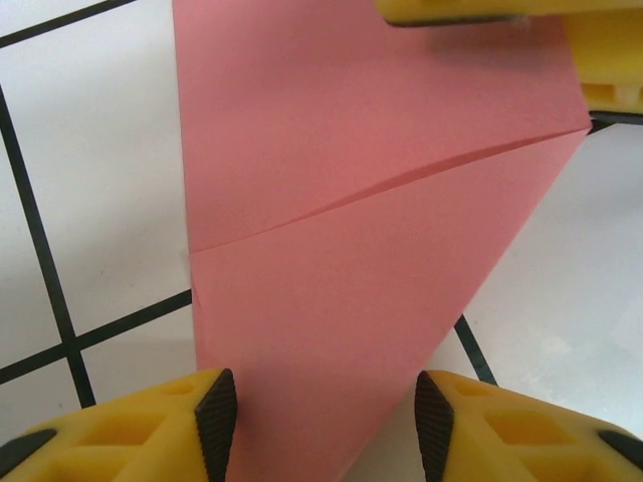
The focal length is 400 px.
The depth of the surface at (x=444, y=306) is 3.8 inches.
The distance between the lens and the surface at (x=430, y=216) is 3.9 inches.
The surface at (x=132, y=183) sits 4.6 inches from the camera.
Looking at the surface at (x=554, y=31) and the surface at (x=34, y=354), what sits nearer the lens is the surface at (x=554, y=31).
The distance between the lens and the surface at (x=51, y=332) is 4.2 inches.
